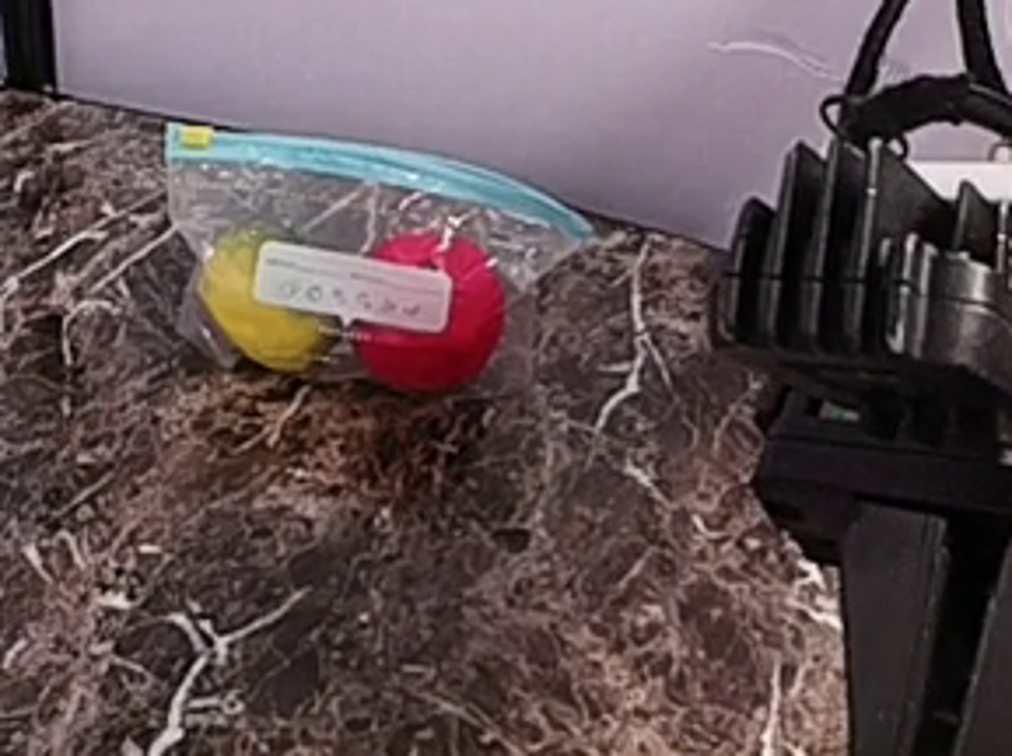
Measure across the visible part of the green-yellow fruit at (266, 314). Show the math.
True size ≈ 7.0 cm
Opposite edges: (220, 244), (303, 369)
Size in pixels = √((303 − 220)² + (369 − 244)²) = 150 px
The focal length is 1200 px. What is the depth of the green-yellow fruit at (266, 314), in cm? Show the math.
Depth = focal length × true size ÷ size in pixels = 1200 × 7.0 ÷ 150 = 56.0 cm
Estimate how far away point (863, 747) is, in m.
0.179
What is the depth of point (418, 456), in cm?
54.8
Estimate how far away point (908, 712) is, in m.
0.174
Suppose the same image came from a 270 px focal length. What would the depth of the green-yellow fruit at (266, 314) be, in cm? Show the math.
Depth = focal length × true size ÷ size in pixels = 270 × 7.0 ÷ 150 = 12.6 cm
